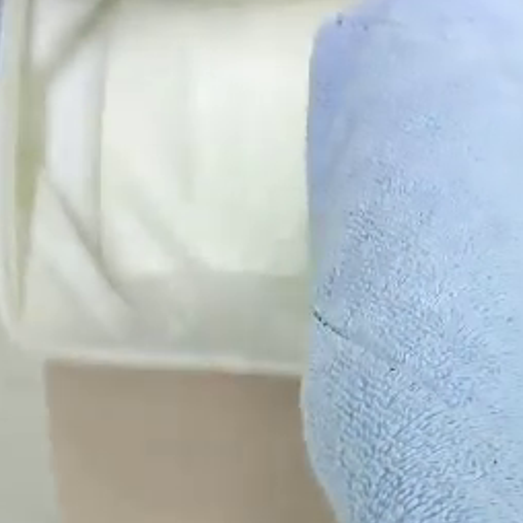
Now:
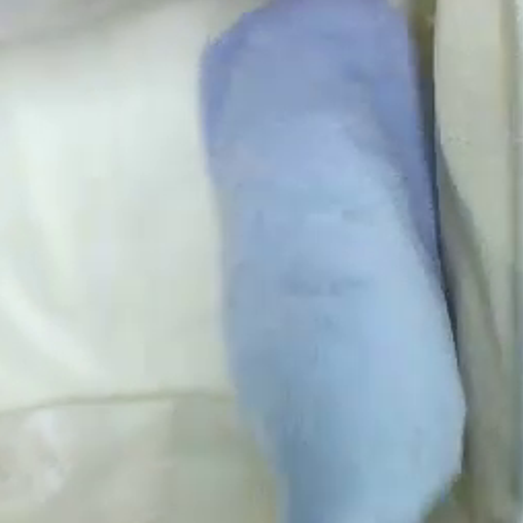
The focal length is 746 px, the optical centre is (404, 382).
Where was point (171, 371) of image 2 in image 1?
[281, 255]
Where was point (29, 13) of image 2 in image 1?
out of view
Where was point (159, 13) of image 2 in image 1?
out of view
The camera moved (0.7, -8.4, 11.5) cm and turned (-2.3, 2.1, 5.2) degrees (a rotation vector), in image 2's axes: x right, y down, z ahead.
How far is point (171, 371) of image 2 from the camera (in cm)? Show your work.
Same point in image 1: (281, 255)
Lens distortion: too large to triangulate
Depth by eye ≈ 33.6 cm
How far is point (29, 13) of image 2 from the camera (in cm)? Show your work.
Same point in image 1: out of view, so can't triangulate
Depth by eye ≈ 21.3 cm
